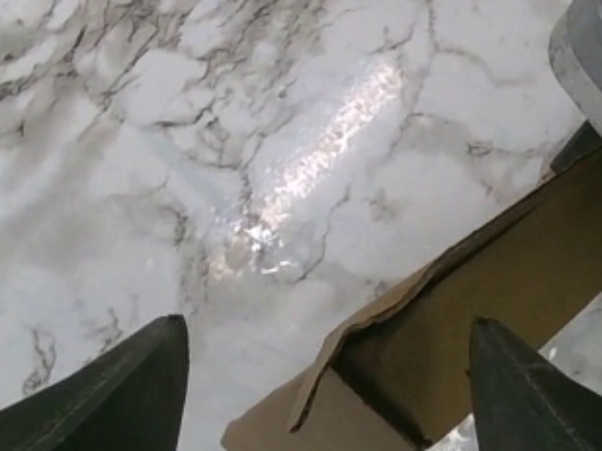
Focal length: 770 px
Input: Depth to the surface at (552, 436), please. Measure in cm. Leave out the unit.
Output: 8.5
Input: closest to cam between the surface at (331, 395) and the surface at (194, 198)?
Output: surface at (331, 395)
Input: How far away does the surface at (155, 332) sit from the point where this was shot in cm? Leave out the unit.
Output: 13.6
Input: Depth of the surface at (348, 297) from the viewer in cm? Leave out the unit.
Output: 35.1
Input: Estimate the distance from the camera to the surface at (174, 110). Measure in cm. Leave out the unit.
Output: 36.7
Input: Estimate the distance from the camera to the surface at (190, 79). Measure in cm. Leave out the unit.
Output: 37.2
